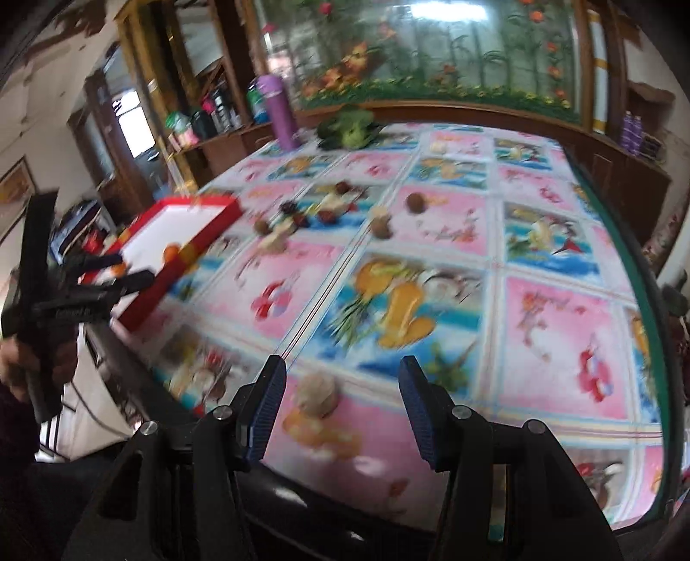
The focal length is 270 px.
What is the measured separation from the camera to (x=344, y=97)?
117.5 centimetres

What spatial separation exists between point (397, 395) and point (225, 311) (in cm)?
17.9

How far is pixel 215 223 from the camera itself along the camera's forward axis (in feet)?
1.135

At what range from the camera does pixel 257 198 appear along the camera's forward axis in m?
0.425

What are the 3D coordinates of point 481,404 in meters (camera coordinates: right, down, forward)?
(0.088, 0.071, 0.140)

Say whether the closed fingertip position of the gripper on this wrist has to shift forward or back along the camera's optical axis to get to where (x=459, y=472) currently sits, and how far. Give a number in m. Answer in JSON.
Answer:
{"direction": "back", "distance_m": 0.080}

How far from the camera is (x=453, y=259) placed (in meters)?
0.237

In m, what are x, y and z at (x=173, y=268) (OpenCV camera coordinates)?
(-0.217, -0.030, 0.293)

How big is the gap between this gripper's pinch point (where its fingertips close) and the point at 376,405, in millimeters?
49

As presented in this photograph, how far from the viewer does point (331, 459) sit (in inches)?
5.32

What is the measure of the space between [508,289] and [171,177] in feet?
8.364

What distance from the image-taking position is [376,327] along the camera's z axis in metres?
0.200

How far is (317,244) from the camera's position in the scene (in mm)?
292

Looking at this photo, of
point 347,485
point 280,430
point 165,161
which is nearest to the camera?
point 347,485

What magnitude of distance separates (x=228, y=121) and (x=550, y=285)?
2.073 meters

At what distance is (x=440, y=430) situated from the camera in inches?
2.62

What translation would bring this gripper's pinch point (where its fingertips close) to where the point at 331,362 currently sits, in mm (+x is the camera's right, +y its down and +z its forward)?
(-9, 14, 56)

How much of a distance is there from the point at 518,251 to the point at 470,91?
4.120ft

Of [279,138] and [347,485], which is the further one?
[279,138]

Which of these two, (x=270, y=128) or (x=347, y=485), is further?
(x=270, y=128)

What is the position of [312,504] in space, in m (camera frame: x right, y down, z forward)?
(-0.017, 0.121, 0.116)

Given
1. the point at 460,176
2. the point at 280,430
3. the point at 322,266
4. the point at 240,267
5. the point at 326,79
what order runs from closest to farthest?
the point at 280,430 → the point at 322,266 → the point at 240,267 → the point at 460,176 → the point at 326,79

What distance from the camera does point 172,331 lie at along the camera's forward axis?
0.238 m

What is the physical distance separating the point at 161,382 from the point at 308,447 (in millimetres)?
156

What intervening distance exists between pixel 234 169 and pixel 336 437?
635mm

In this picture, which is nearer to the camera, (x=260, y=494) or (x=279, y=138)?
(x=260, y=494)

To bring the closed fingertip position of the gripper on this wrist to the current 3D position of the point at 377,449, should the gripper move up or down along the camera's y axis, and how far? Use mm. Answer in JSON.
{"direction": "down", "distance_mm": 56}
